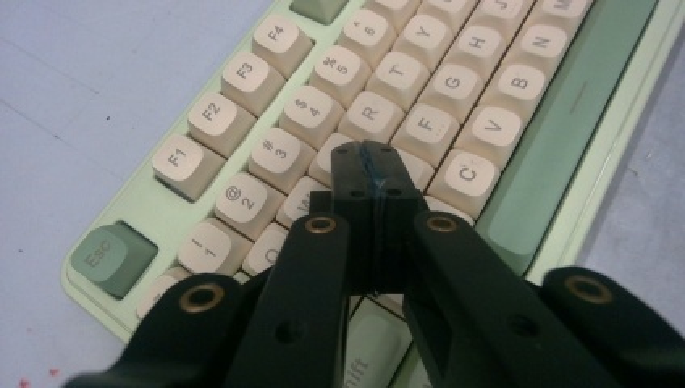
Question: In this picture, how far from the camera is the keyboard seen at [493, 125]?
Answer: 4.4 in

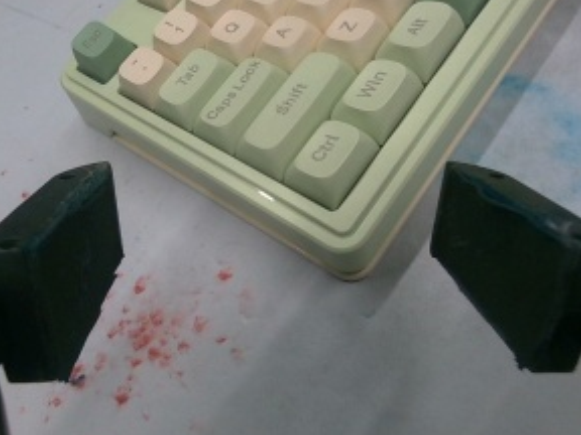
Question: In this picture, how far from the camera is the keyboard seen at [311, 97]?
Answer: 5.0 in

